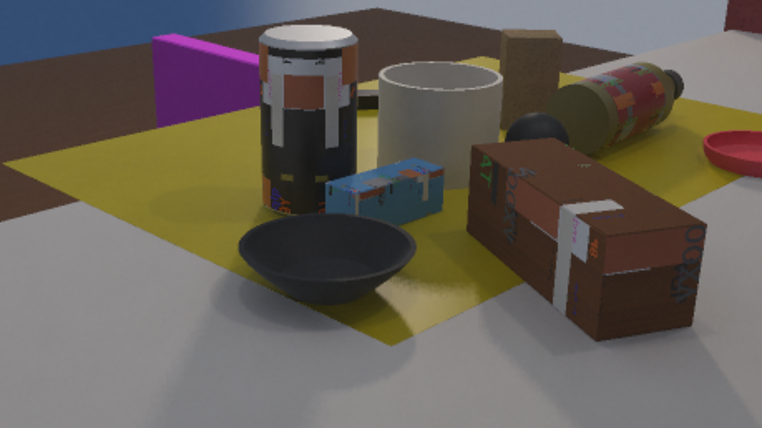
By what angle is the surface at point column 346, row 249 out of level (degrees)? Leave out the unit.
41
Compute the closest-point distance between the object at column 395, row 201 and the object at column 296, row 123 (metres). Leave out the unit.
0.009
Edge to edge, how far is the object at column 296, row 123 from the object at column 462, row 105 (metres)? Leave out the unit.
0.047
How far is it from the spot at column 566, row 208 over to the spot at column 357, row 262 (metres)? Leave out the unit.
0.134
